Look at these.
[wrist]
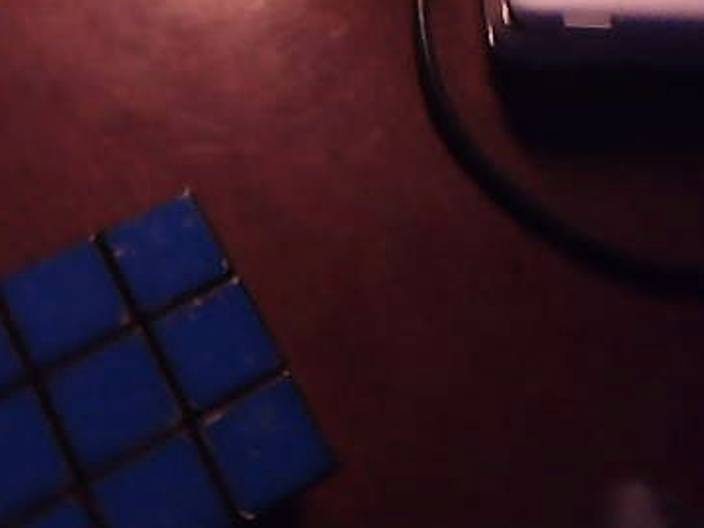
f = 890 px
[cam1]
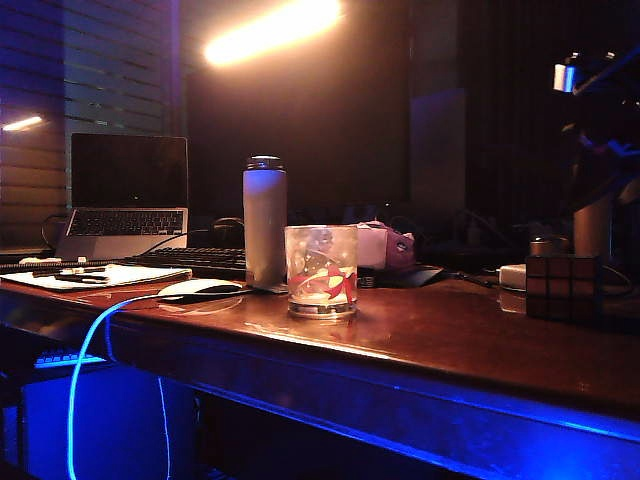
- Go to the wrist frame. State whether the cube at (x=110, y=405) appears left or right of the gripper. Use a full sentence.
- Compared with the jaws, the cube at (x=110, y=405) is off to the left.
